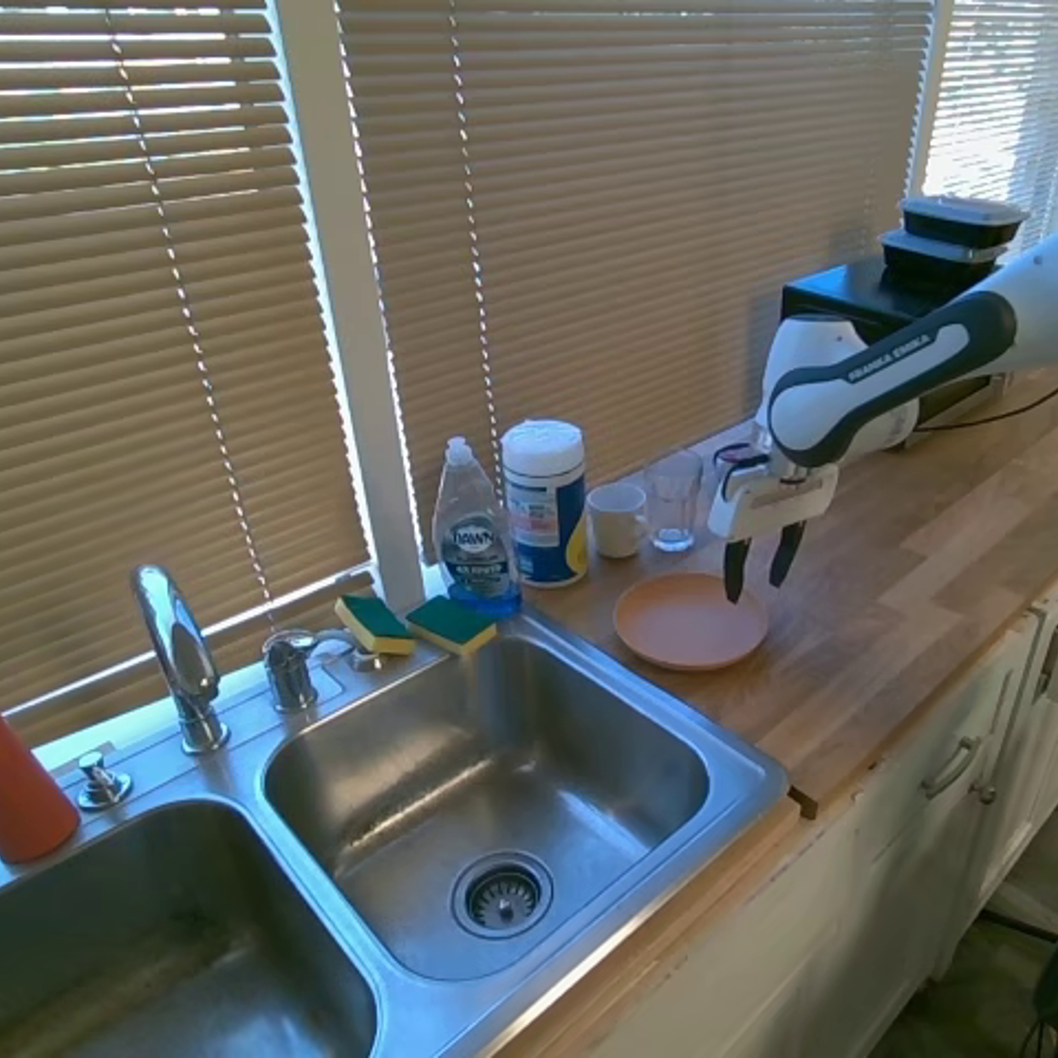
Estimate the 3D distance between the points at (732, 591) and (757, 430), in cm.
20.2
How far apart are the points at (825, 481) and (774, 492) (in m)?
0.097
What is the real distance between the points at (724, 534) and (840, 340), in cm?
24.7
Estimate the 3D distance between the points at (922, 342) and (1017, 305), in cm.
8.0
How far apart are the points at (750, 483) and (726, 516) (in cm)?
4.6
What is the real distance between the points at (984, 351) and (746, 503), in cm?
32.4
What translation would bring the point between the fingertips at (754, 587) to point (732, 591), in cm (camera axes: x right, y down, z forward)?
-3.3, 0.3, -3.8
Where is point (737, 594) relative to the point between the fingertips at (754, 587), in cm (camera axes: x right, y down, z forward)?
-2.8, 0.5, -4.2
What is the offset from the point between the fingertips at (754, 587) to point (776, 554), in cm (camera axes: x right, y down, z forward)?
3.0, -4.2, 1.4
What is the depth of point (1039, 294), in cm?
74.0
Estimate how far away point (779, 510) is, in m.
1.057
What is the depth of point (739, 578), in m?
1.073
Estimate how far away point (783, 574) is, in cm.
113.8
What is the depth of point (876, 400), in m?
0.819
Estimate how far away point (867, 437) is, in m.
0.895
